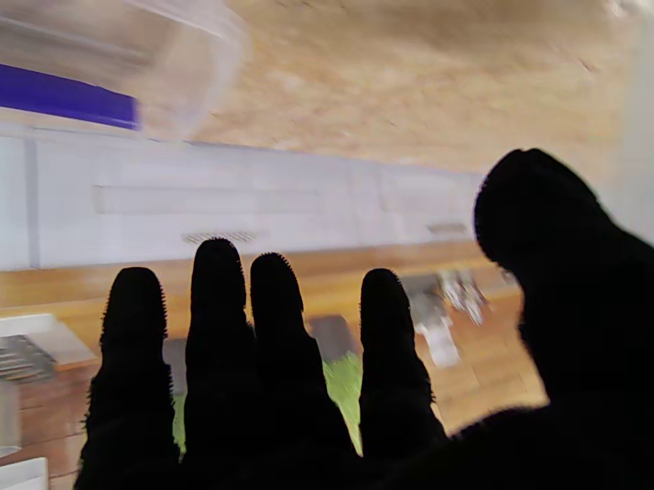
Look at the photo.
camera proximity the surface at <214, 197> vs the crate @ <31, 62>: the crate @ <31, 62>
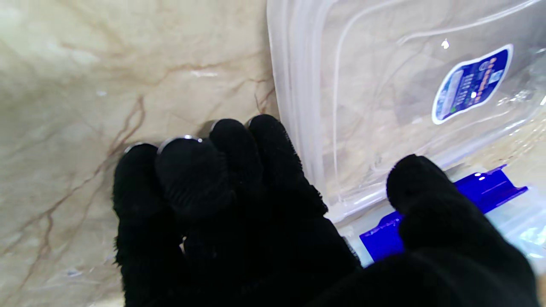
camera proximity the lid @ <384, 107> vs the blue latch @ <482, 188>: the lid
